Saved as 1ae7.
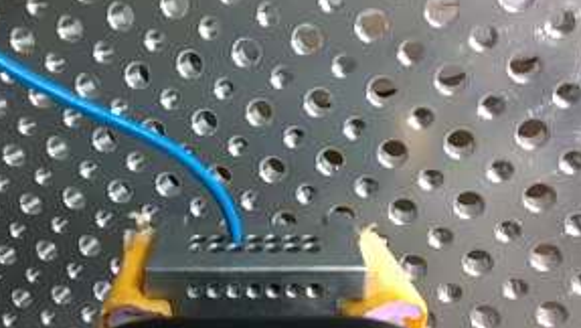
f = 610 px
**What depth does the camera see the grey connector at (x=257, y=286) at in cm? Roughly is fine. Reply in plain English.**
The distance between the lens and the grey connector at (x=257, y=286) is 11 cm.

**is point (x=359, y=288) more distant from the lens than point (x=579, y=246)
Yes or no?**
No

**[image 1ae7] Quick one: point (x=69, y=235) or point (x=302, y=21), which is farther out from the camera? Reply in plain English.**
Depth comparison of point (x=302, y=21) and point (x=69, y=235): the farther is point (x=69, y=235).

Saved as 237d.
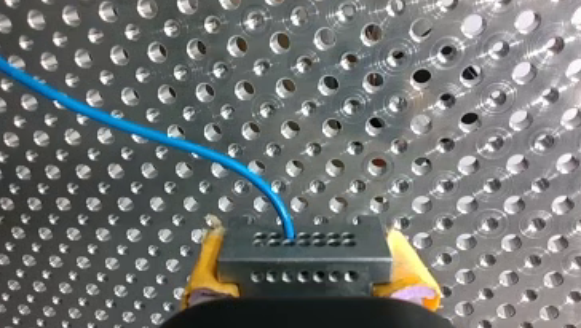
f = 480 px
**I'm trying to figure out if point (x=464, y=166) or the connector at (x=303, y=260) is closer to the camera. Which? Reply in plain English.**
Measured from the camera, the closer of point (x=464, y=166) and the connector at (x=303, y=260) is the connector at (x=303, y=260).

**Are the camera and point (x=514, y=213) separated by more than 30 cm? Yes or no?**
No

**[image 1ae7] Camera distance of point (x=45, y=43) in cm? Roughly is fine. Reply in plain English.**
Point (x=45, y=43) appears at a camera distance of 21 cm.

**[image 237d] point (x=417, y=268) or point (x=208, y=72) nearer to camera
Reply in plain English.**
Comparing how far point (x=417, y=268) and point (x=208, y=72) are from the camera, the nearer is point (x=417, y=268).

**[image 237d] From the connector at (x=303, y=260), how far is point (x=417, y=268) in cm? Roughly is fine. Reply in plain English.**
Between the connector at (x=303, y=260) and point (x=417, y=268), the distance is 3 cm.

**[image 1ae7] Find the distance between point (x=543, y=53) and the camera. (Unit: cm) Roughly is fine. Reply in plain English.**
Along the camera's viewing axis, point (x=543, y=53) is 18 cm out.

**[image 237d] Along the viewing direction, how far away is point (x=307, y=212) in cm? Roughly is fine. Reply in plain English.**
The z-distance from the camera to point (x=307, y=212) is 25 cm.

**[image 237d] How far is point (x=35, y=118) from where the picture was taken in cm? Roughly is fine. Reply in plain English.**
From the lens, point (x=35, y=118) is about 26 cm away.

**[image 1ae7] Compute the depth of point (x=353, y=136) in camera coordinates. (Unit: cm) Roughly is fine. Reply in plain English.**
Point (x=353, y=136) lies at roughly 20 cm from the camera.

